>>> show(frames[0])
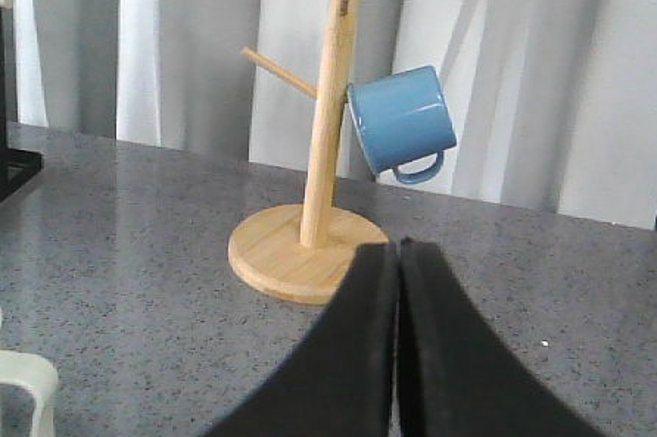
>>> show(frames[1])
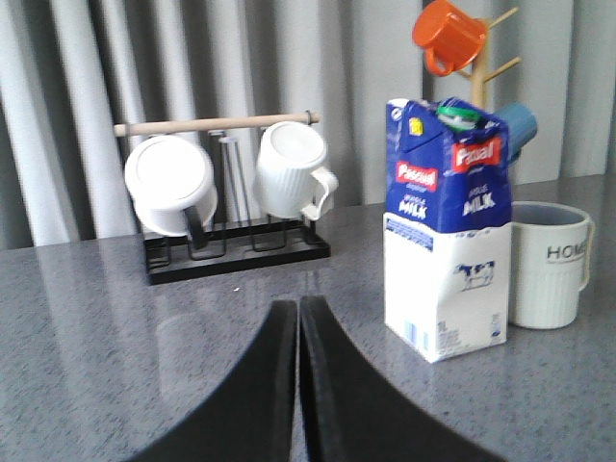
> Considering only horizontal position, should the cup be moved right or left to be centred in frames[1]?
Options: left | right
left
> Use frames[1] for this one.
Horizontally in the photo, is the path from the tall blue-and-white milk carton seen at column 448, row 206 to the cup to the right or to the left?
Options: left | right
right
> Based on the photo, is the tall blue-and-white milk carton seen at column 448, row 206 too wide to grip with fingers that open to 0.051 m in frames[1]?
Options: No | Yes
Yes
